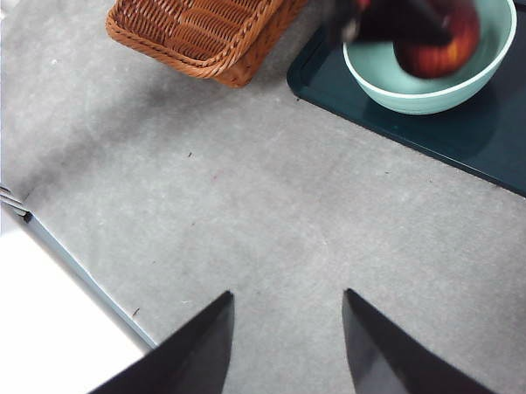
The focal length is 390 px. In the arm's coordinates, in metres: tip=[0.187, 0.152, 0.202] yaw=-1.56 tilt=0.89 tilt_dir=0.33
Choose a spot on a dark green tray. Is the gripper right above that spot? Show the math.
Dark green tray: at (500, 137)
Going straight down, the gripper lands at: (380, 359)
Gap right in the image ≈ 0.107 m
Gap up in the image ≈ 0.155 m
Image right, in the arm's axes = (cos(yaw), sin(yaw)) = (cos(-1.56), sin(-1.56)) = (0.011, -1.000)
Image up, in the arm's axes = (-sin(yaw), cos(yaw)) = (1.000, 0.011)
Move = gap right · image right + gap up · image up = 0.107 · (0.011, -1.000) + 0.155 · (1.000, 0.011) = (0.156, -0.105) m
New position = tip + move = (0.187, 0.152) + (0.156, -0.105) = (0.343, 0.047) m
Length of the move = √(0.156² + (-0.105)²) = 0.188 m
Lined up (within 0.02 m)? 0.188 ≥ 0.02, so no
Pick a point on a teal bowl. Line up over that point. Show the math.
Teal bowl: at (362, 58)
Going straight down, the gripper lands at: (380, 359)
Gap right in the image ≈ 0.016 m, after correcting for the viewing angle (in raw pixels, the point is left of the landing spot)
Gap up in the image ≈ 0.226 m
Image right, in the arm's axes = (cos(yaw), sin(yaw)) = (cos(-1.56), sin(-1.56)) = (0.011, -1.000)
Image up, in the arm's axes = (-sin(yaw), cos(yaw)) = (1.000, 0.011)
Move = gap right · image right + gap up · image up = 0.016 · (0.011, -1.000) + 0.226 · (1.000, 0.011) = (0.226, -0.014) m
New position = tip + move = (0.187, 0.152) + (0.226, -0.014) = (0.413, 0.138) m
Length of the move = √(0.226² + (-0.014)²) = 0.226 m
Lined up before moving (within 0.02 m)? 0.226 ≥ 0.02, so no
